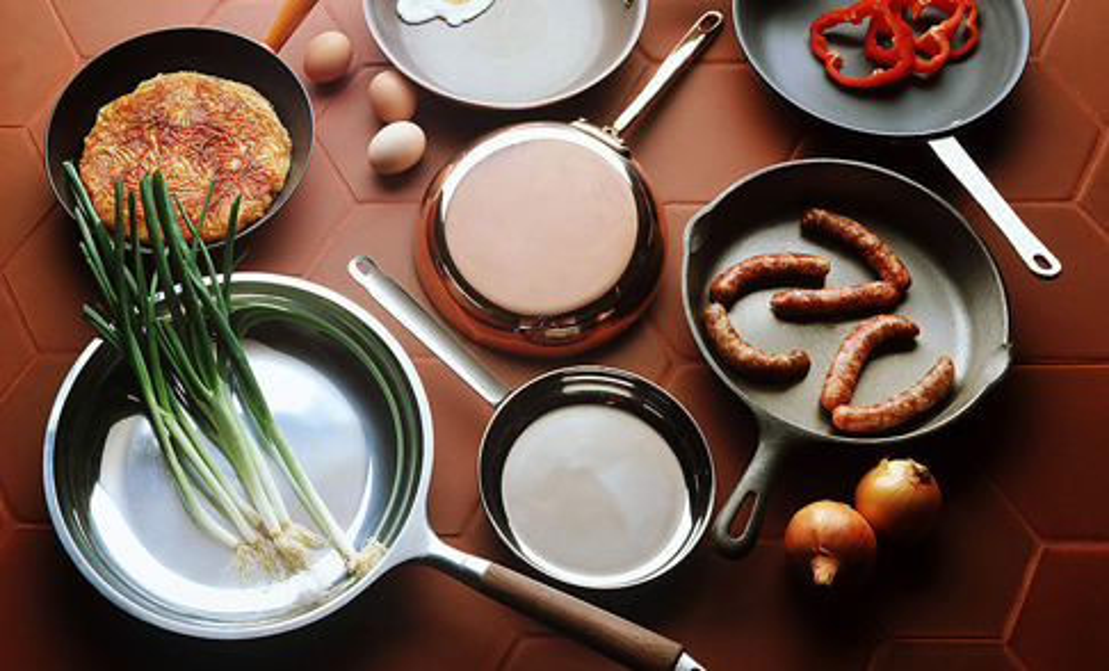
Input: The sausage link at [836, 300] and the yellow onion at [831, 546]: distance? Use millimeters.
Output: 225 millimeters
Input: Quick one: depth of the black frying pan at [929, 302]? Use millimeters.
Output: 1177 millimeters
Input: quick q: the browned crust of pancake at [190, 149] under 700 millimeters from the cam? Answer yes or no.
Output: no
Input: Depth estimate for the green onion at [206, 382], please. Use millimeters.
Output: 1044 millimeters
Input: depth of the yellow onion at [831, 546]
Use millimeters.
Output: 1056 millimeters
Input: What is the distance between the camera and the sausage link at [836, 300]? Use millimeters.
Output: 1147 millimeters
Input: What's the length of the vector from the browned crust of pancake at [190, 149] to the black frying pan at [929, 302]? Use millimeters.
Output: 681 millimeters
